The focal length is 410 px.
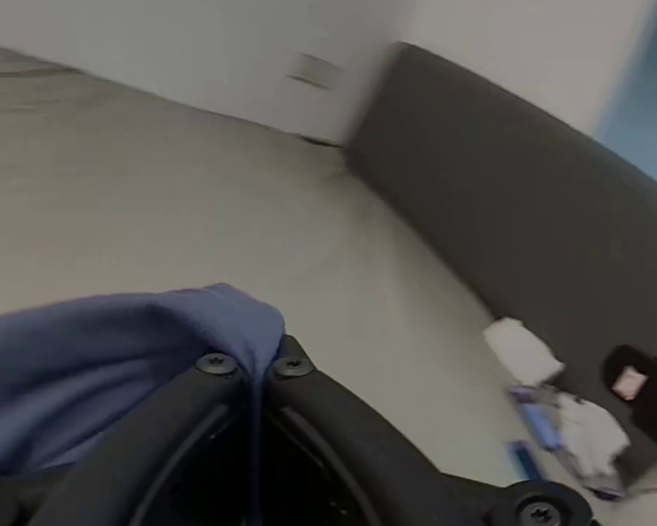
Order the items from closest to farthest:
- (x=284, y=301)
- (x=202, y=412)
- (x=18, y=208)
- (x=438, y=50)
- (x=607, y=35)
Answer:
1. (x=202, y=412)
2. (x=18, y=208)
3. (x=284, y=301)
4. (x=607, y=35)
5. (x=438, y=50)

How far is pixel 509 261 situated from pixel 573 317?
0.725ft

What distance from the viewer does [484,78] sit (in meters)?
1.10

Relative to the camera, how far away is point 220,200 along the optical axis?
2.815 ft

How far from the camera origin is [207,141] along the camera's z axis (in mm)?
1066

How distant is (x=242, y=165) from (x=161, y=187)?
0.32 metres

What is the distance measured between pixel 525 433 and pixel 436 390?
0.22m

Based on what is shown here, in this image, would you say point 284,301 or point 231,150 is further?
point 231,150

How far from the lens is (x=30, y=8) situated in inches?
30.72

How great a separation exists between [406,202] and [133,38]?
0.99m

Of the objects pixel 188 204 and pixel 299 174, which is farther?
pixel 299 174

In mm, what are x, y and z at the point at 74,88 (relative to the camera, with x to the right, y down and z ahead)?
(-684, -445, 893)

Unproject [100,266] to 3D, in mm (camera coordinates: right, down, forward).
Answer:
(-323, 19, 537)

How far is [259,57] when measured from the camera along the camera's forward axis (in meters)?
1.22

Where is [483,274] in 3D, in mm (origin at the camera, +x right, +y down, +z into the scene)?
(409, 46, 1065)

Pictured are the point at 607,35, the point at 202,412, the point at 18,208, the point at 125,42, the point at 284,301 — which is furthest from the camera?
the point at 125,42

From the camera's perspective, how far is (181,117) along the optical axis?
1.10 meters

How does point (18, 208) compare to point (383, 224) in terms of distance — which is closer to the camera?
point (18, 208)

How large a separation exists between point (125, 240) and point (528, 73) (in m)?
1.12

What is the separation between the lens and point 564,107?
3.127 feet

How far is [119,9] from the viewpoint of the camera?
0.91 meters

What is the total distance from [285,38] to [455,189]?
0.73 m

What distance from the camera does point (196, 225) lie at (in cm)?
74.3
